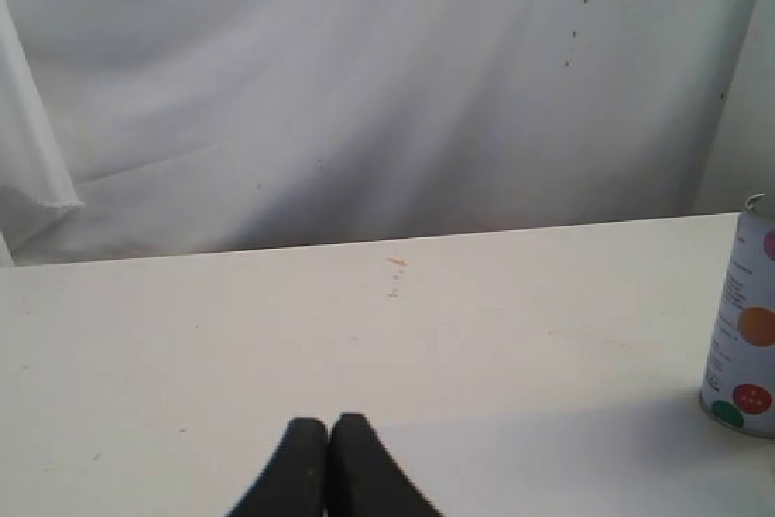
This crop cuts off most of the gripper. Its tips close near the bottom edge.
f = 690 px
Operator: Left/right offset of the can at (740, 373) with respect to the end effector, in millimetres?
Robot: Around 241 millimetres to the right.
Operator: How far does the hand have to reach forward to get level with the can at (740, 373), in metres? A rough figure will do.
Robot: Around 0.27 metres to go.
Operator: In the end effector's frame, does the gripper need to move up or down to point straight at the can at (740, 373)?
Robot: The gripper should go down.
